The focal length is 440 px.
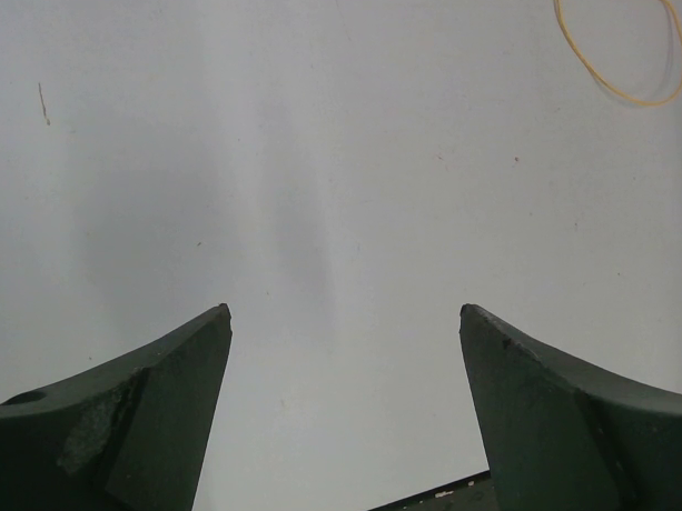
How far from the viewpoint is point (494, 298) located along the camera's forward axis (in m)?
0.351

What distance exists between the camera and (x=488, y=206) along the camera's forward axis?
1.147 ft

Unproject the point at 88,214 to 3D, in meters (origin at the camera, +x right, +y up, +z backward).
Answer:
(-0.158, 0.025, -0.274)

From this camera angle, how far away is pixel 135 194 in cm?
28.1

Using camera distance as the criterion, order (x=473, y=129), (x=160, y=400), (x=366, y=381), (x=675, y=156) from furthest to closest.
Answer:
(x=675, y=156), (x=473, y=129), (x=366, y=381), (x=160, y=400)

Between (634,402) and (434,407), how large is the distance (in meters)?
0.290

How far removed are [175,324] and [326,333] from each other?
10.3cm

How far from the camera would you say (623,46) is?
1.266ft

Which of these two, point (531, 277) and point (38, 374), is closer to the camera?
point (38, 374)

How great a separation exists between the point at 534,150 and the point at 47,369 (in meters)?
0.390

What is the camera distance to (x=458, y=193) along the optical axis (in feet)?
1.124

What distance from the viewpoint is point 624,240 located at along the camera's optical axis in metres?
0.386

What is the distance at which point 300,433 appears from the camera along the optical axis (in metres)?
0.310

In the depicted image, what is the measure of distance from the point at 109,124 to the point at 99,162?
2.5cm

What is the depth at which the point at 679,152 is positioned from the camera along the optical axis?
15.87 inches

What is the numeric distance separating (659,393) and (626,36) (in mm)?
433

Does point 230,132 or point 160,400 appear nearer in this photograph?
point 160,400

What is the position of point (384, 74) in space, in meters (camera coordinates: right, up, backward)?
(0.033, 0.135, -0.326)

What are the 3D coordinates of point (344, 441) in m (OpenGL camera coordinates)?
(0.003, -0.138, -0.318)

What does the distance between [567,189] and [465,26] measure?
0.527 ft

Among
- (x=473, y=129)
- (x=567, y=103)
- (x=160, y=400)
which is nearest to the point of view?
(x=160, y=400)

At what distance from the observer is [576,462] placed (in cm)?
7.3

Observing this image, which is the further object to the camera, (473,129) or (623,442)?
(473,129)
